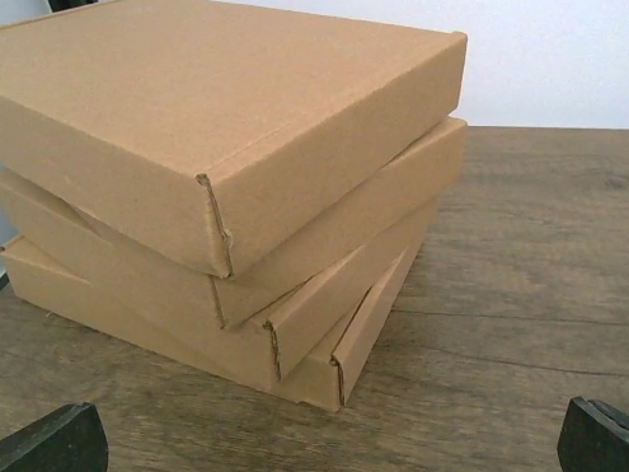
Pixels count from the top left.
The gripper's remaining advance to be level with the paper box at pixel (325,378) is 3.6 in.
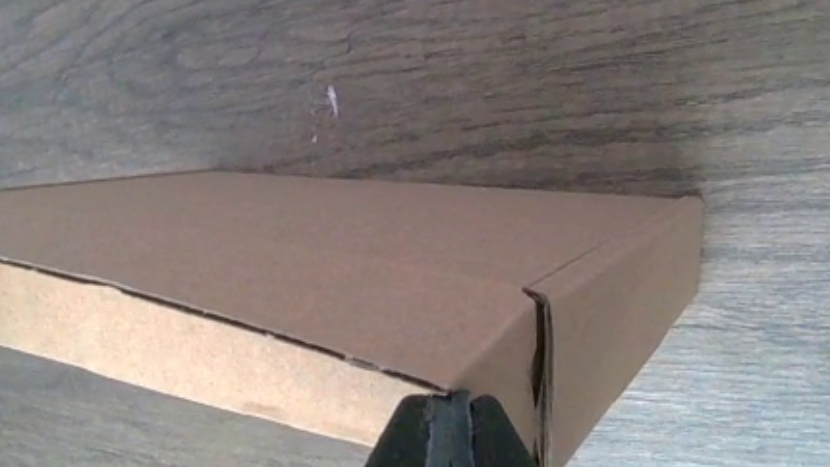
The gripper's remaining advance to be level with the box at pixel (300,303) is 1.3 in.
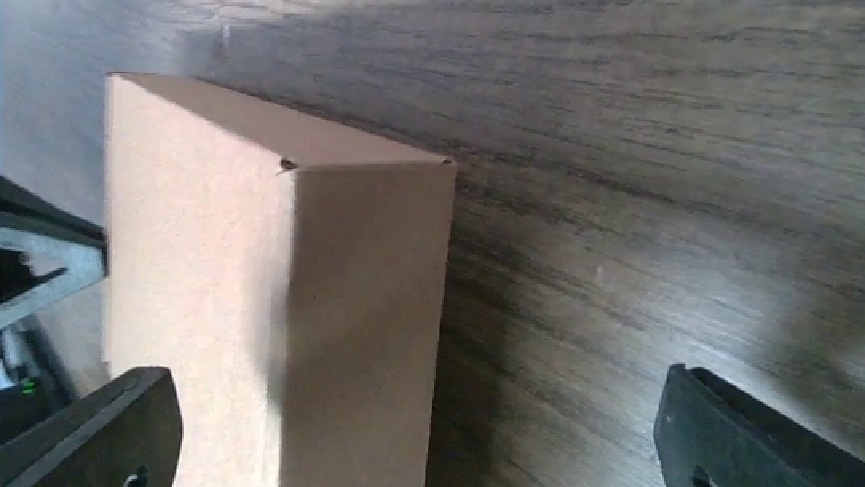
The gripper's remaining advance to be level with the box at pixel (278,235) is 0.7 in.
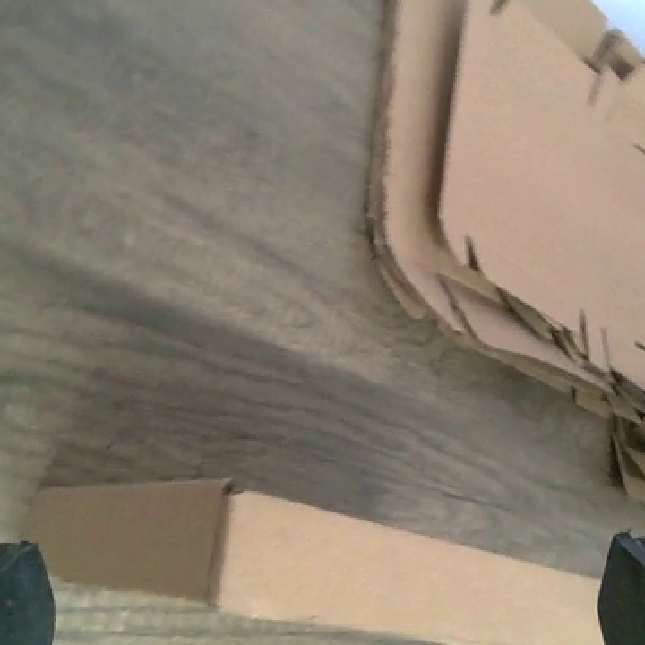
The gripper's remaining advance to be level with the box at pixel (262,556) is 2.6 in.
